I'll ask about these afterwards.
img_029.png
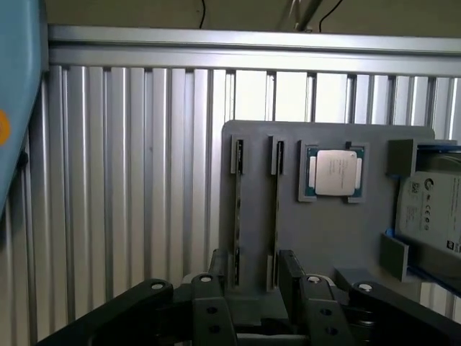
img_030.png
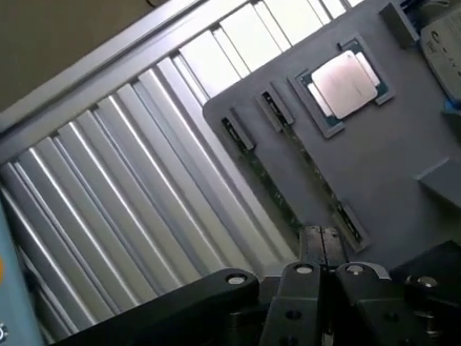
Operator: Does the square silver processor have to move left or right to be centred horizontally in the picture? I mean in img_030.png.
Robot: Left
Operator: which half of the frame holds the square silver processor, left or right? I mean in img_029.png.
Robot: Right
